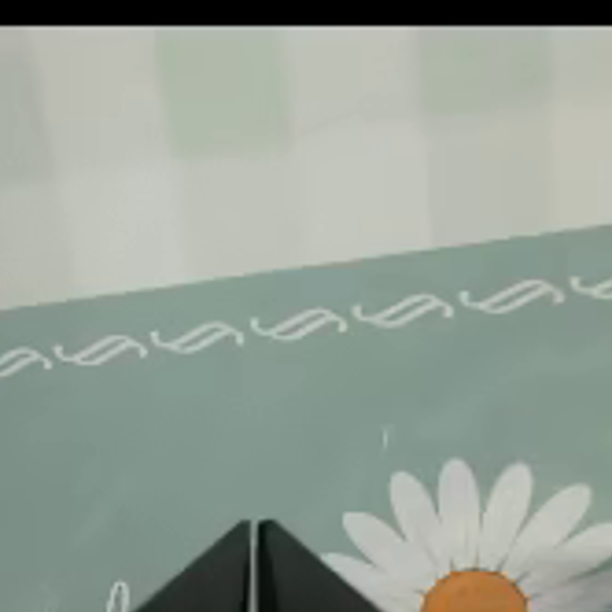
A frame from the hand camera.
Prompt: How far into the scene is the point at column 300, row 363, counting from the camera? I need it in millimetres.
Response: It's about 316 mm away.

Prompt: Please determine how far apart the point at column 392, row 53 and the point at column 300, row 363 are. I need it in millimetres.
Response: Best guess: 112 mm.

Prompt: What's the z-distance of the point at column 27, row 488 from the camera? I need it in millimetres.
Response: Its depth is about 328 mm.

